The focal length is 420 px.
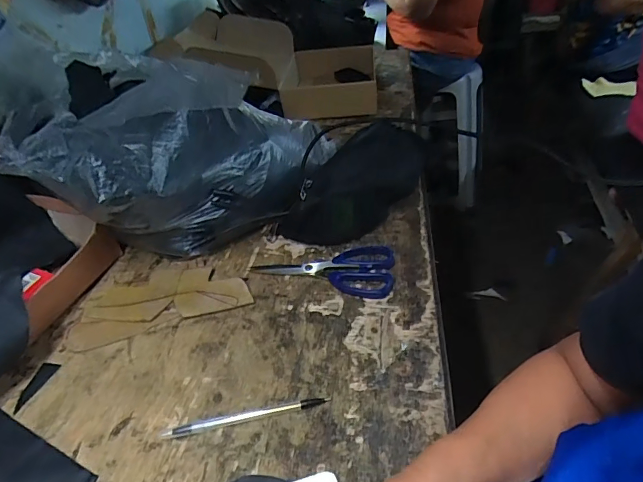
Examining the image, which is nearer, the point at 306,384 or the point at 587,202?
the point at 306,384

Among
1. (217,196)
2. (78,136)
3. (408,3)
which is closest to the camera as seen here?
(78,136)

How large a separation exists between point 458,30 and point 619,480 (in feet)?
5.060

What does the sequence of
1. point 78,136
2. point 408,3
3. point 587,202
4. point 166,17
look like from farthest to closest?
point 587,202 > point 408,3 > point 166,17 > point 78,136

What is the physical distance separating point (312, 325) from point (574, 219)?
1564 millimetres

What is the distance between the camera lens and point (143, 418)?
1.384 ft

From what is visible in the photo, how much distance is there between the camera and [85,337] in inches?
19.84

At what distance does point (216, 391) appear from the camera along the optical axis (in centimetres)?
43.5

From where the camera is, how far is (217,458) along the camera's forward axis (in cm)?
38.2

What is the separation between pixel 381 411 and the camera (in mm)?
397

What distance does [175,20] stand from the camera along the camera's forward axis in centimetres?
117.8

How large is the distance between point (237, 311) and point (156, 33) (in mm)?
936

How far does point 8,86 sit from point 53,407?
454mm

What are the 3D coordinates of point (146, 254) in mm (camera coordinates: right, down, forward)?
(-245, 20, 615)

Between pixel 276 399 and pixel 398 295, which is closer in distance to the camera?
pixel 276 399

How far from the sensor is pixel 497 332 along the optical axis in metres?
1.288

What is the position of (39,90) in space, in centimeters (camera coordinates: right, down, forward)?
(-40.3, -21.7, 63.8)

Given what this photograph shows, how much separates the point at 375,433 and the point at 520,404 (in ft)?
0.436

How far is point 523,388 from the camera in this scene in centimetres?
32.6

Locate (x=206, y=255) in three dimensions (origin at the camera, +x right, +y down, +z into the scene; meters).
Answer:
(-0.157, 0.021, 0.599)

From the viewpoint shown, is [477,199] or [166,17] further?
[477,199]

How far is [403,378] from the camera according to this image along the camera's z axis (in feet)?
1.383

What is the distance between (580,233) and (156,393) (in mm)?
1665
